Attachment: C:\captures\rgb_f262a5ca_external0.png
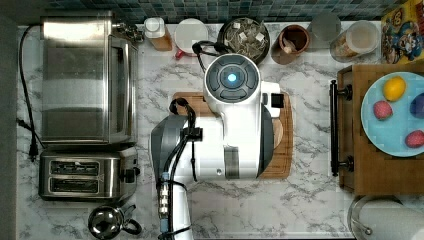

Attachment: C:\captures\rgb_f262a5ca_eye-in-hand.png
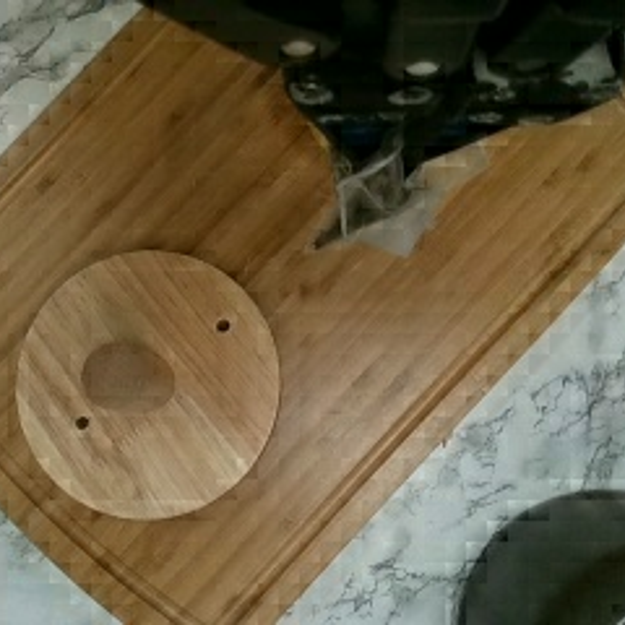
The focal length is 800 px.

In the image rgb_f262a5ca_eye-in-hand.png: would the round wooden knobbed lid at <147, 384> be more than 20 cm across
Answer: No.
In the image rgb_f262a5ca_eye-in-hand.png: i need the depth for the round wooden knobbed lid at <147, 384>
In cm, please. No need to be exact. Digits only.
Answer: 37
